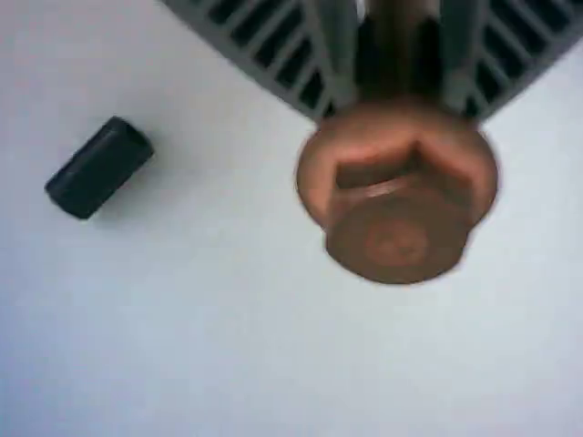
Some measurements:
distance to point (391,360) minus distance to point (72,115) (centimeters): 5.0
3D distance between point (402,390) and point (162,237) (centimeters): 20.3
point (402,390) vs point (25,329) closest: point (25,329)
